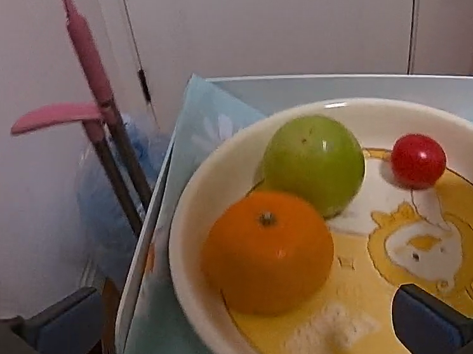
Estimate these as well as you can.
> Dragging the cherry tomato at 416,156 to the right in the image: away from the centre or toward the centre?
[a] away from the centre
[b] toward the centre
a
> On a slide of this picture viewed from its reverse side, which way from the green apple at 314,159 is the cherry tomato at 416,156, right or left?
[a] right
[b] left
b
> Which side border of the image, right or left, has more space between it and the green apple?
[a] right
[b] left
b
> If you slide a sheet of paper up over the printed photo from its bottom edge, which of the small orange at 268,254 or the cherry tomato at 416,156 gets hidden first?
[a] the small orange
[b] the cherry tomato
a
